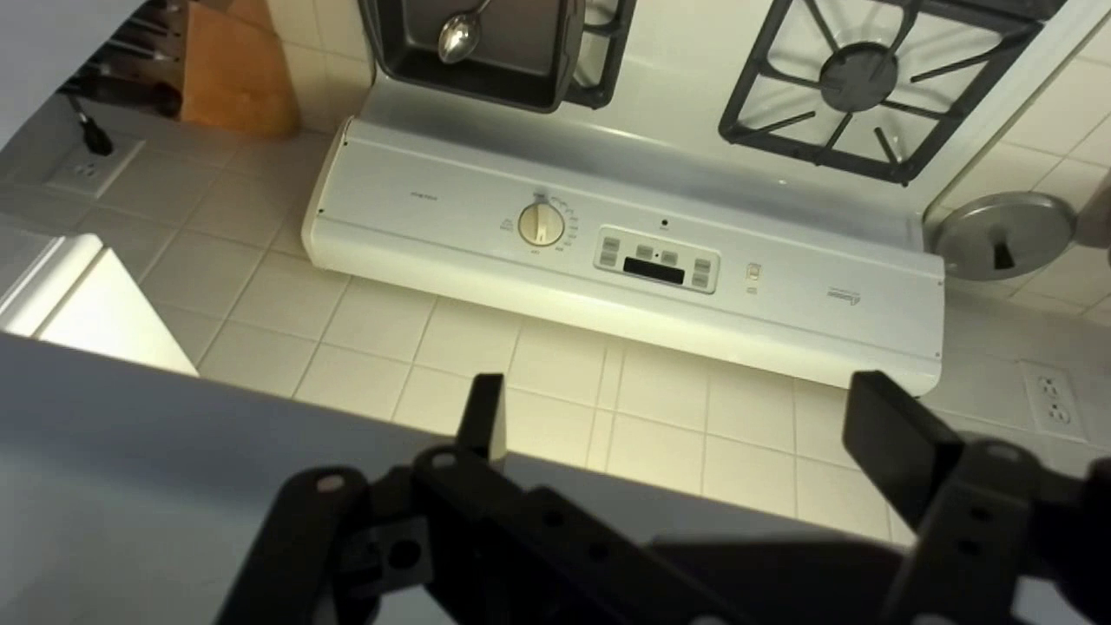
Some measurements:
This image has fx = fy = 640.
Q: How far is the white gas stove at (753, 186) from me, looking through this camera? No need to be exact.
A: Seen from the camera, the white gas stove at (753, 186) lies at a depth of 0.87 m.
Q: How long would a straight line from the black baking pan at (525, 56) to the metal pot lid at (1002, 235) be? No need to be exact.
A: In the real scene, the black baking pan at (525, 56) and the metal pot lid at (1002, 235) are separated by 0.68 m, point to point.
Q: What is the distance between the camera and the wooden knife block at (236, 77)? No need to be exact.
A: Seen from the camera, the wooden knife block at (236, 77) lies at a depth of 0.74 m.
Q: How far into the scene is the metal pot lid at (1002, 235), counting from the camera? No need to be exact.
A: The metal pot lid at (1002, 235) sits 0.86 m from the camera.
